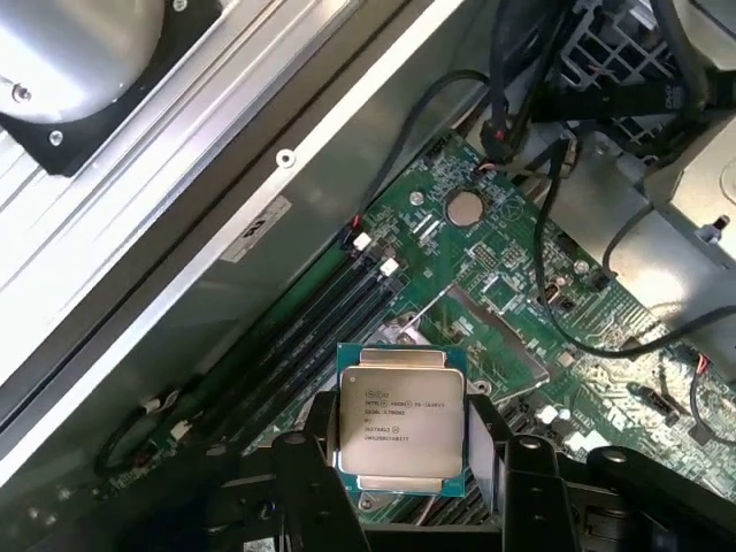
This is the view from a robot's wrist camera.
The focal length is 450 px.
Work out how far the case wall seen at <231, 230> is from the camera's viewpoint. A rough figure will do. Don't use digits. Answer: one hundred sixteen millimetres
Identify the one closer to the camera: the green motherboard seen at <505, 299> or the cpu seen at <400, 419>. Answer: the cpu
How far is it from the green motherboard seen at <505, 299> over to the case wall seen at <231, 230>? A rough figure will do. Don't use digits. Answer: one hundred eighty-four millimetres
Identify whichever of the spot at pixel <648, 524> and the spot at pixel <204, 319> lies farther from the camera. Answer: the spot at pixel <204, 319>
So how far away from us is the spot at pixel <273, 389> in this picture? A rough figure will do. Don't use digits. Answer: two hundred sixty-five millimetres
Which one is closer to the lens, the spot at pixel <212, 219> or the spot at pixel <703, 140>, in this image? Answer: the spot at pixel <212, 219>
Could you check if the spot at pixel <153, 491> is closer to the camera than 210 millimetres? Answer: yes
